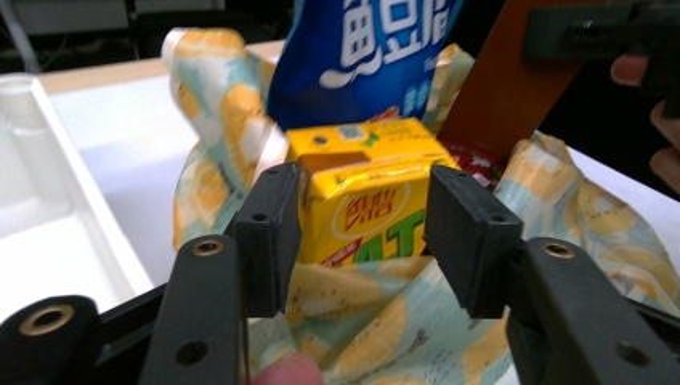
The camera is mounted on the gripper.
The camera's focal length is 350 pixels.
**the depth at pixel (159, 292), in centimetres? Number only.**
7.2

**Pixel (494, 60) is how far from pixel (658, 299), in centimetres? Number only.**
18.9

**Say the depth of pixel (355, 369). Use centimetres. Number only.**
13.5

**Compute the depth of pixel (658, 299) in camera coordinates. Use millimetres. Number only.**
225

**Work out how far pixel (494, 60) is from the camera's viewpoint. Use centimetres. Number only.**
20.1

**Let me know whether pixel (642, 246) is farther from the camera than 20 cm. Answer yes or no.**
Yes

